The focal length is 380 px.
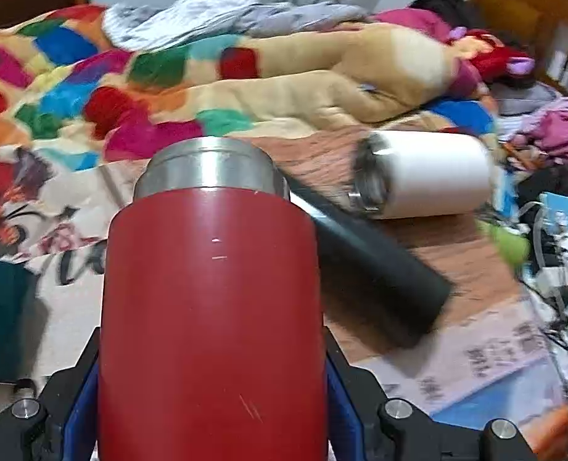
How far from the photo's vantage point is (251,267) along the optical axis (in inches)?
3.31

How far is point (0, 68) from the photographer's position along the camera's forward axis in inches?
21.37

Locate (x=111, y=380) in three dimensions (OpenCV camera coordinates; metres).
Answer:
(-0.038, 0.035, 0.075)

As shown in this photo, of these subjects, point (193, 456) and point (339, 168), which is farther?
point (339, 168)

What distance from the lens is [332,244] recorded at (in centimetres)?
28.1

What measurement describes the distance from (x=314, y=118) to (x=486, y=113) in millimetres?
416

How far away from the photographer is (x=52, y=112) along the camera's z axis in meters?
0.592

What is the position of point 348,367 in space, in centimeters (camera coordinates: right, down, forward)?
(1.8, 3.6, 9.5)

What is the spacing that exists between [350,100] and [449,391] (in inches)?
20.38

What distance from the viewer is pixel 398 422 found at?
73mm

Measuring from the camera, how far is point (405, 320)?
0.262 meters

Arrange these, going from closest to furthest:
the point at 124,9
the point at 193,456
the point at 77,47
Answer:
1. the point at 193,456
2. the point at 77,47
3. the point at 124,9

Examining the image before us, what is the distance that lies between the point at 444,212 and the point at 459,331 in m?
0.120

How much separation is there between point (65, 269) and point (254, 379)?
28.7 centimetres

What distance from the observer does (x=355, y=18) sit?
76.2 cm

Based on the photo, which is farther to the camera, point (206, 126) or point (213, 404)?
point (206, 126)

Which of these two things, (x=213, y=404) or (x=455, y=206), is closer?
(x=213, y=404)

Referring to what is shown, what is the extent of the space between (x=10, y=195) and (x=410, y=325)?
45.6 centimetres

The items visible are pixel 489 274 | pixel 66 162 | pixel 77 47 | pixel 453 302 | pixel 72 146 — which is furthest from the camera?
pixel 77 47

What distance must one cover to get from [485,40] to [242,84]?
799mm

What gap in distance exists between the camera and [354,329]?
29.8 centimetres

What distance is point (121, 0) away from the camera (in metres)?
1.605

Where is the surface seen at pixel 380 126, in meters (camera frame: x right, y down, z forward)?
(0.184, -0.191, 0.673)
